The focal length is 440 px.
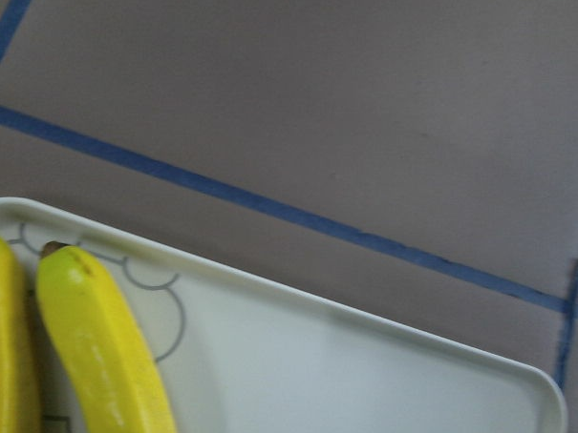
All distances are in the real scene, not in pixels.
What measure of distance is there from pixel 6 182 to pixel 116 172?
0.05 m

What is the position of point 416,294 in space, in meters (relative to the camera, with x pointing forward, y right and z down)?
(0.255, 0.073, 0.045)

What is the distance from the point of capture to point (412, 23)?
0.28 meters

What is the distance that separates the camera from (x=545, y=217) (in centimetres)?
28.3

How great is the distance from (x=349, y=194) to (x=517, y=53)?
0.513 ft

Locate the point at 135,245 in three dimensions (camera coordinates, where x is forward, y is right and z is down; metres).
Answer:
(0.218, -0.075, 0.014)

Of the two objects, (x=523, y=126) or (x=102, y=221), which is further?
(x=523, y=126)

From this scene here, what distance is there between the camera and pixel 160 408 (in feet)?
0.59

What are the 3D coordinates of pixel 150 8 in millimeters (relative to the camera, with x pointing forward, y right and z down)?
(247, -77, -115)

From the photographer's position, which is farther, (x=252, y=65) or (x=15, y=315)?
(x=252, y=65)

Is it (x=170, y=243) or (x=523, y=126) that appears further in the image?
(x=523, y=126)

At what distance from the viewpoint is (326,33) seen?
0.882ft

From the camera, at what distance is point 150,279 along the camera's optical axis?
0.22m

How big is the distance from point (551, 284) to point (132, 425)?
251 mm

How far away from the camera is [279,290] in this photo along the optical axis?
0.23m

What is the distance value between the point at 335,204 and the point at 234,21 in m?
0.12

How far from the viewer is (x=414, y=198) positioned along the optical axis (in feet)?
0.87

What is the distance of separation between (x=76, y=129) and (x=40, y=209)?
1.81 inches

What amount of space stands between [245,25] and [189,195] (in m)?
0.10

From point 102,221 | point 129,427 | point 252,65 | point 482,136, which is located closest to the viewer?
point 129,427

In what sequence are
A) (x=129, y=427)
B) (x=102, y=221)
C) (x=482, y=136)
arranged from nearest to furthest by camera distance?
(x=129, y=427), (x=102, y=221), (x=482, y=136)

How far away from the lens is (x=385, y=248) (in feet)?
0.84

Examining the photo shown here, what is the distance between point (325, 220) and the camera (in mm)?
251
